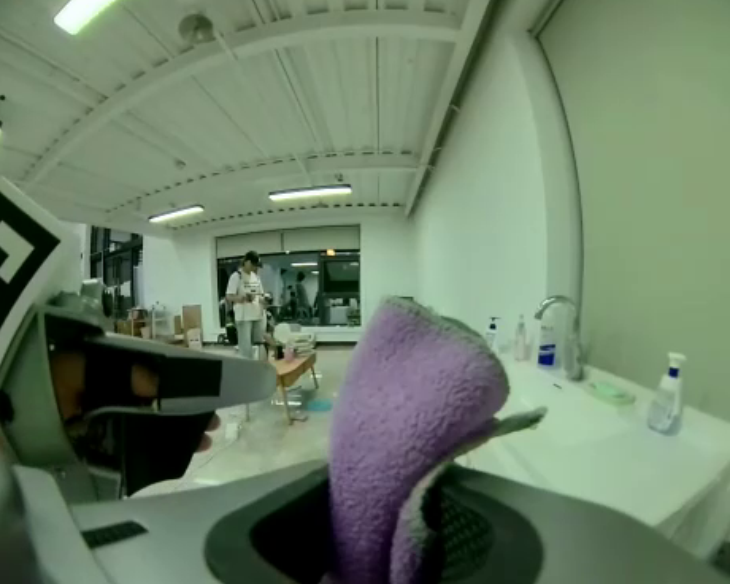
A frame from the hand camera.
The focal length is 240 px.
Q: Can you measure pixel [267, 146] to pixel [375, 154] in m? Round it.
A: about 1.3 m
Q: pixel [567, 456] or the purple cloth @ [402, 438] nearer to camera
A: the purple cloth @ [402, 438]
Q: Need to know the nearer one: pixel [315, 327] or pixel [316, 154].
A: pixel [316, 154]
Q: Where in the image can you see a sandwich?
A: This image doesn't seem to have a sandwich in it.
